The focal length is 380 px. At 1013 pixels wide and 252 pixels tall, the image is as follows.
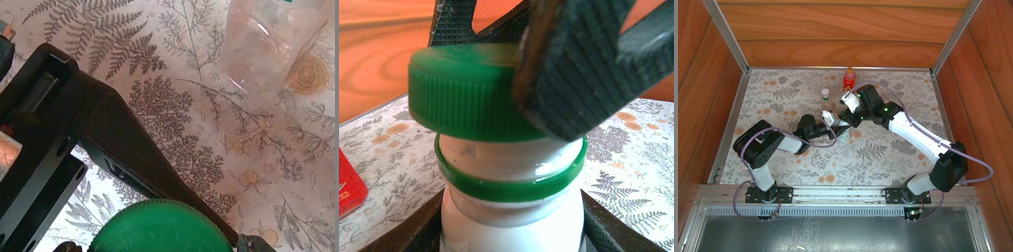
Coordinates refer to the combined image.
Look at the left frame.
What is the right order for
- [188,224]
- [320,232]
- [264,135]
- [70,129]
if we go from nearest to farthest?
1. [188,224]
2. [70,129]
3. [320,232]
4. [264,135]

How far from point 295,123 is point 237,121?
0.155ft

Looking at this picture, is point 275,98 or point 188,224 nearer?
point 188,224

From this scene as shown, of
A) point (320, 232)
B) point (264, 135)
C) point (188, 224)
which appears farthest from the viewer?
point (264, 135)

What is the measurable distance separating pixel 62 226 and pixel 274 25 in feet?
0.69

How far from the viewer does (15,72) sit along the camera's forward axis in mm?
340

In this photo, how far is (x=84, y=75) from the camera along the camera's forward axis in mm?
136

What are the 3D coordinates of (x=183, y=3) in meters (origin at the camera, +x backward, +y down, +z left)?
(-0.360, -0.115, -0.015)

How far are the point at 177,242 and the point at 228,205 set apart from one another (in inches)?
8.47

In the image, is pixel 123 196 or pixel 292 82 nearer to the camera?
pixel 123 196

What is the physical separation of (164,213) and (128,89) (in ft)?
0.81

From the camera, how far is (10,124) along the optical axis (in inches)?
5.03

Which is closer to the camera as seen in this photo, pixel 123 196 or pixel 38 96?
pixel 38 96

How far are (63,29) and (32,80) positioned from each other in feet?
0.77

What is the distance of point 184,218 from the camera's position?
0.300 feet

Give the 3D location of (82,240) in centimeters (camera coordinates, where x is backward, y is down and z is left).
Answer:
(-29.0, 8.9, 6.6)

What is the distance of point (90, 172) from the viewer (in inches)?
12.13

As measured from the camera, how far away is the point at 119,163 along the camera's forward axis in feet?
0.43

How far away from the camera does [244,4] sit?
24.5cm

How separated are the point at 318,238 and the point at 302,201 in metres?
0.03

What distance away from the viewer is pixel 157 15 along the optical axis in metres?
0.36

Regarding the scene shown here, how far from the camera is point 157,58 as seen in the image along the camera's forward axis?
341 mm

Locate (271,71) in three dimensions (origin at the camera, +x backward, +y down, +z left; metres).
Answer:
(-0.281, -0.039, -0.076)
